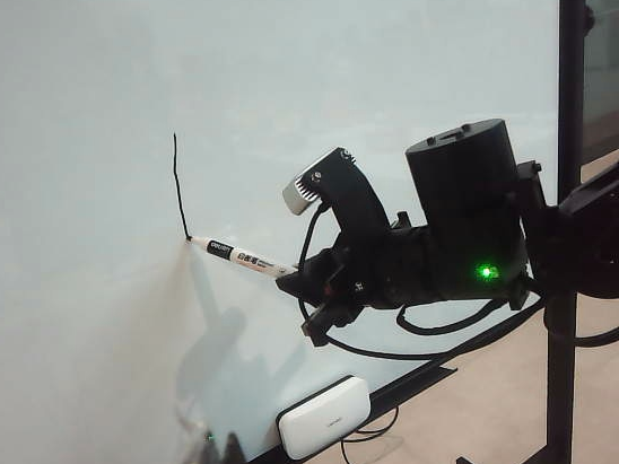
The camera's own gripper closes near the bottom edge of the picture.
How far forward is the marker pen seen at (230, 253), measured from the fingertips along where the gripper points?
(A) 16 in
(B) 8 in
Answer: A
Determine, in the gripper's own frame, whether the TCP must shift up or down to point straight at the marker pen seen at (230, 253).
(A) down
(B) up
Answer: A
